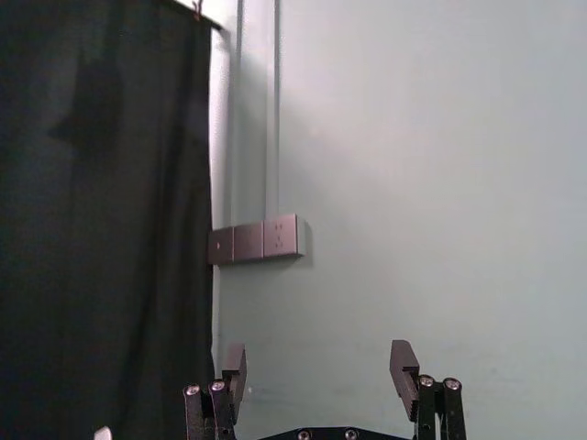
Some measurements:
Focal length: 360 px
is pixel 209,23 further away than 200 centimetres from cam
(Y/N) N
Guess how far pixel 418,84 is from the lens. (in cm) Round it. roughly 74 centimetres
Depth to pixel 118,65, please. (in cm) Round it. roughly 85 centimetres
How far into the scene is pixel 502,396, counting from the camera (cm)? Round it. roughly 57 centimetres
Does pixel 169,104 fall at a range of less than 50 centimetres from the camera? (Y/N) N
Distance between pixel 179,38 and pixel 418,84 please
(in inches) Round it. roughly 25 inches
